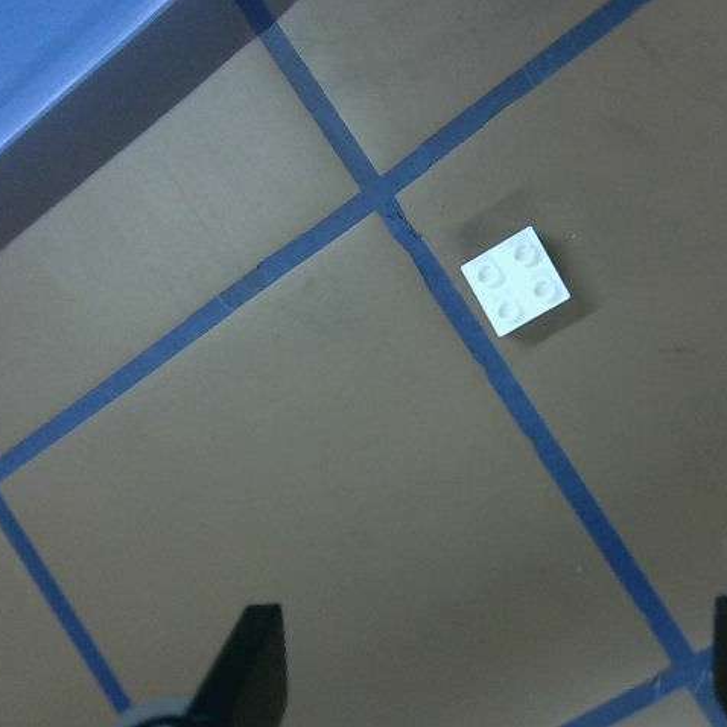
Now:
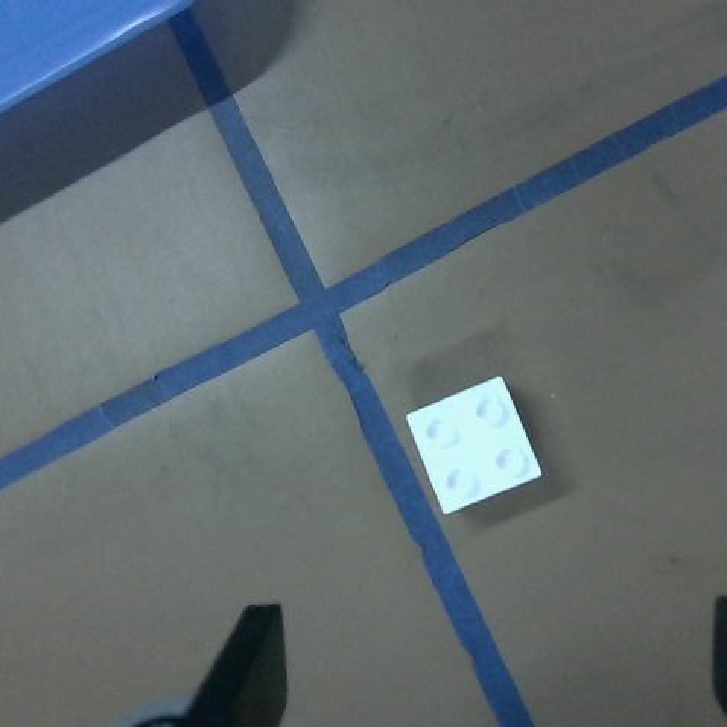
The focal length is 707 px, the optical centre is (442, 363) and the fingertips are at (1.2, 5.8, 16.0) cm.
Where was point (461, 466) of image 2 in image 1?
[508, 299]
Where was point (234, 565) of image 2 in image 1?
[344, 399]
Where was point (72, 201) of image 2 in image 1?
[162, 133]
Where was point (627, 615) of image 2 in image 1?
[647, 395]
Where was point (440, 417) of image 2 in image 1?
[487, 264]
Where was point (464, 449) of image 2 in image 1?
[509, 286]
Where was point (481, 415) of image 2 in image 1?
[518, 259]
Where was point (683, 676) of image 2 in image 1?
[695, 433]
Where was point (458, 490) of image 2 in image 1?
[508, 317]
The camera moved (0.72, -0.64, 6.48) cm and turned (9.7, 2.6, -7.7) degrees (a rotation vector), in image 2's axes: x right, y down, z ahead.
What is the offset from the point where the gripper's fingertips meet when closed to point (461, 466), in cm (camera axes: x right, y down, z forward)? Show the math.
Match in image 1: (508, 299)
Lens distortion: small
Corrected for the turn = (508, 299) rotated by (-9.7, -2.6, 7.7) degrees = (476, 426)
Disparity in y = 426 - 466 = -40 px
Pixels from centre = 426 - 363 = 63 px
Depth = (focal length * move down - pixels from centre * move ahead) / disparity = (707 * (-0.64) - 63 * 6.48) / (-40) = (-452.48 - 408.24) / (-40) = -860.72 / (-40) = 21.5 cm
Right of the camera = (x - centre x) * depth / focal length = (461 - 442) * 21.5 / 707 = 0.6 cm
Down from the camera = (y - centre y) * depth / focal length = (466 - 363) * 21.5 / 707 = 3.1 cm
Offset = (right, down, depth) - fingertips = (0.6, 3.1, 21.5) - (1.2, 5.8, 16.0) = (-0.6, -2.7, 5.5) cm
Is that point where the fingertips would close? no
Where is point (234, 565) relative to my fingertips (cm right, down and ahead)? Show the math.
Match in image 1: (344, 399)
Lens distortion: small
Corrected for the turn = (344, 399) rotated by (-9.7, -2.6, 7.7) degrees = (296, 505)
Disparity in x = 296 - 234 = 62 px
Pixels from centre = 296 - 442 = -146 px
Depth = (focal length * move right - pixels from centre * move ahead) / disparity = (707 * 0.72 - (-146) * 6.48) / 62 = (509.04 - (-946.08)) / 62 = 1455.12 / 62 = 23.5 cm
Right of the camera = (x - centre x) * depth / focal length = (234 - 442) * 23.5 / 707 = -6.9 cm
Down from the camera = (y - centre y) * depth / focal length = (565 - 363) * 23.5 / 707 = 6.7 cm
Offset = (right, down, depth) - fingertips = (-6.9, 6.7, 23.5) - (1.2, 5.8, 16.0) = (-8.1, 0.9, 7.5) cm
Is that point where the fingertips would close? no
